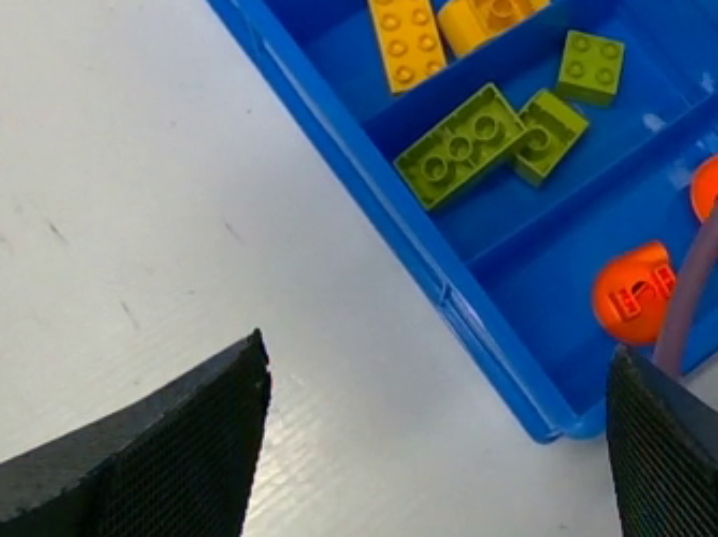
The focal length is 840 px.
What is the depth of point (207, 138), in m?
0.45
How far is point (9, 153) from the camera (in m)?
0.43
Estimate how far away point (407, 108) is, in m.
0.40
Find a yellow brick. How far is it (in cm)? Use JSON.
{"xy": [405, 20], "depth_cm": 44.8}
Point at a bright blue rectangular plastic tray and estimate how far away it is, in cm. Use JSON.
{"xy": [508, 260], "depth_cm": 43.6}
